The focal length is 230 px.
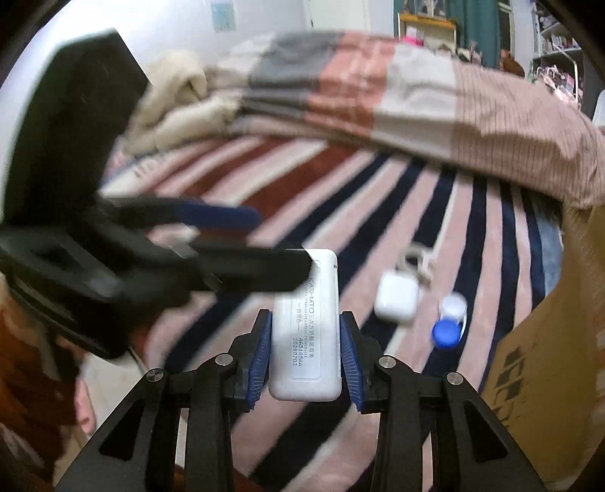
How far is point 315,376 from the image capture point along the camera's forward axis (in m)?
0.098

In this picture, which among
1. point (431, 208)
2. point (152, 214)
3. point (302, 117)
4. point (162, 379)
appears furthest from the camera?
point (302, 117)

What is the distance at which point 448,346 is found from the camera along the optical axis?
0.558ft

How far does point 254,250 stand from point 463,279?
0.823 feet

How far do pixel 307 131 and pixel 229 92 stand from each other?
29.0cm

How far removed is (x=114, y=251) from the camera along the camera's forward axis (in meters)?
0.053

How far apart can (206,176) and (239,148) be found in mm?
124

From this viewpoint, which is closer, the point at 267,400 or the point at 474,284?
the point at 267,400

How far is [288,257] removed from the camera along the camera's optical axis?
0.278ft

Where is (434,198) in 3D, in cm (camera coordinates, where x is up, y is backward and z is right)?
(9.7, -32.6, 21.6)

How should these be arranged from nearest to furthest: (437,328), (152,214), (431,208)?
(152,214), (437,328), (431,208)

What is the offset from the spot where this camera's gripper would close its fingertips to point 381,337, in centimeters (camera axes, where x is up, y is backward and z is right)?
(-3.5, -6.6, 7.2)

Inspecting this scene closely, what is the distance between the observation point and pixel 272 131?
0.497 meters

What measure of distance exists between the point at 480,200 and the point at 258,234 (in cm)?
38.3

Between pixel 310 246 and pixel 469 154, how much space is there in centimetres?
35.4

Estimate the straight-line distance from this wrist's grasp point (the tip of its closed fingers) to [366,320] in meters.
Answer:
0.102

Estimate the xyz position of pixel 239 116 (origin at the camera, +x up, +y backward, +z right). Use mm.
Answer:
(375, -520, -163)

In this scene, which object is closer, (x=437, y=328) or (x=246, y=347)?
(x=246, y=347)

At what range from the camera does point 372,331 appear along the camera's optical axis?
0.656ft

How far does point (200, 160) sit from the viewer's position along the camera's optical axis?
1.533 ft

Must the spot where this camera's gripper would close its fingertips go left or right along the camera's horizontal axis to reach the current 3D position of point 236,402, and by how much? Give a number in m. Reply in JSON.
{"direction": "left", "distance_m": 0.022}

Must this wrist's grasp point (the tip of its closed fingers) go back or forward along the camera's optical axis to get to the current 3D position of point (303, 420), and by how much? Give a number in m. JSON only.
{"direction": "forward", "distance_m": 0.025}

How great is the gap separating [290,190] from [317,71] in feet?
1.133

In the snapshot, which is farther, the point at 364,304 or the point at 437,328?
the point at 364,304

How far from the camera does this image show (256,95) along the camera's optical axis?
482mm

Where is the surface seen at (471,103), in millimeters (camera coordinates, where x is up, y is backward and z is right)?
(294, -279, 325)

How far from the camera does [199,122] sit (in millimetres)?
495
